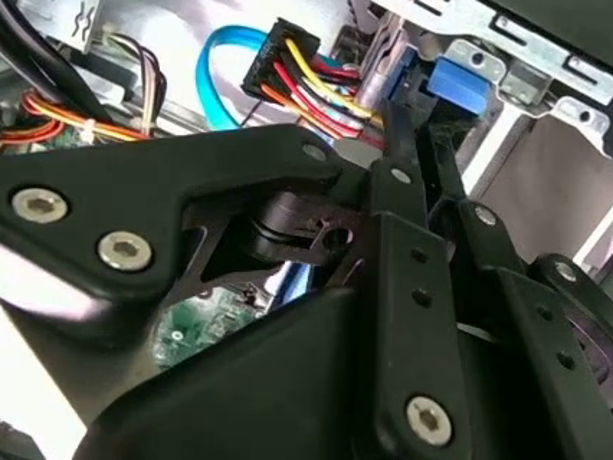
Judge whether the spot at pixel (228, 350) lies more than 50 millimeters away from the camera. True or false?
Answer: True
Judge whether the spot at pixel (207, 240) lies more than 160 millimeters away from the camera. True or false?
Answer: False
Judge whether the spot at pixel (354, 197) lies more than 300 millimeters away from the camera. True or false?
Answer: False
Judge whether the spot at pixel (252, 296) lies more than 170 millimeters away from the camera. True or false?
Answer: True
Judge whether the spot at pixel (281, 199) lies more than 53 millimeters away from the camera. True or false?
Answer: True
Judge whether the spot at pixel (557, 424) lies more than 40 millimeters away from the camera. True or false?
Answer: True
